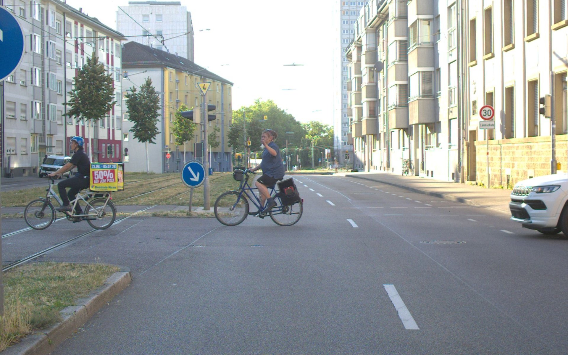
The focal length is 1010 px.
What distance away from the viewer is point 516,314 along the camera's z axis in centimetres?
986

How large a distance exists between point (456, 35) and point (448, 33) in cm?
349

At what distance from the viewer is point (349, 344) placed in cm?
820

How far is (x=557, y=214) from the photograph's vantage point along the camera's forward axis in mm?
17645

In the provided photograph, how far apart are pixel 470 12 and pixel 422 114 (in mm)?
10024

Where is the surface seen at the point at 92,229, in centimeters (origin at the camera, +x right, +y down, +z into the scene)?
(-368, 108, 1965)

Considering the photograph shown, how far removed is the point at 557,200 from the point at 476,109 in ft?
92.3

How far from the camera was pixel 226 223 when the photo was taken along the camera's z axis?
865 inches

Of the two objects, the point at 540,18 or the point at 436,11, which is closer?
the point at 540,18

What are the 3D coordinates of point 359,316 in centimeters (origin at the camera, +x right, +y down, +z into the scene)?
(73, 133, 953)

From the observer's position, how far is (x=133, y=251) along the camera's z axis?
15266 millimetres

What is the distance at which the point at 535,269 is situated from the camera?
13460mm

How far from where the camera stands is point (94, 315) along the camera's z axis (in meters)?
9.14

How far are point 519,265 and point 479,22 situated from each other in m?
32.3

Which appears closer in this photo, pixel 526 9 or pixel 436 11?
pixel 526 9

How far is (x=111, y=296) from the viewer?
10.00m

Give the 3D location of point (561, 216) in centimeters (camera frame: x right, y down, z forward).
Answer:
(485, 74, 1761)

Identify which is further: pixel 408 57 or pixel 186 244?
pixel 408 57

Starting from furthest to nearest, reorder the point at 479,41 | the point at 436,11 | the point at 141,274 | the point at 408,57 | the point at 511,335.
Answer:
the point at 408,57, the point at 436,11, the point at 479,41, the point at 141,274, the point at 511,335

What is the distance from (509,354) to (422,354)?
0.70 metres

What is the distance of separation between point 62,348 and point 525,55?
30901mm

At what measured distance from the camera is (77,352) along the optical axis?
7.76 metres

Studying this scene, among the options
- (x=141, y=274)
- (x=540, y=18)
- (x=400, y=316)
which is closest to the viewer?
(x=400, y=316)
